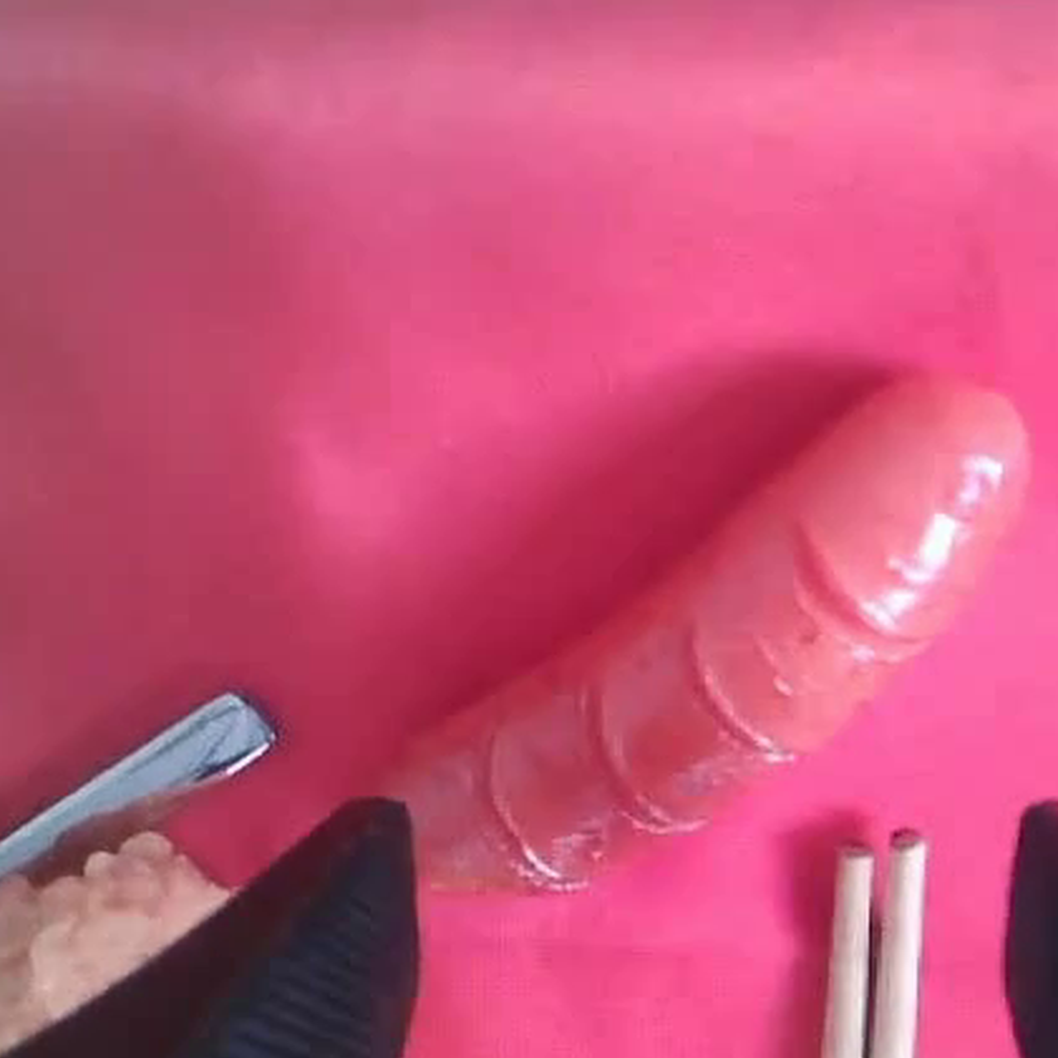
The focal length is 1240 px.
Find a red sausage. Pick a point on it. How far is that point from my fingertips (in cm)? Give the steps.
Where the fingertips would meet: pixel (724, 893), depth ≈ 12.0 cm
Red sausage: pixel (739, 663), depth ≈ 14.0 cm
Ahead = object depth − fingertip depth = 14.0 − 12.0 = 2.0 cm
Right of the fingertips ≈ 0.2 cm
Down from the fingertips ≈ -2.0 cm
Distance = √(ahead² + right² + down²) = √(2.0² + 0.2² + (-2.0)²) = 2.8 cm
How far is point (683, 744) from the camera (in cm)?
14.2
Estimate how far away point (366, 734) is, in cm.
16.9
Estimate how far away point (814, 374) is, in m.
0.152
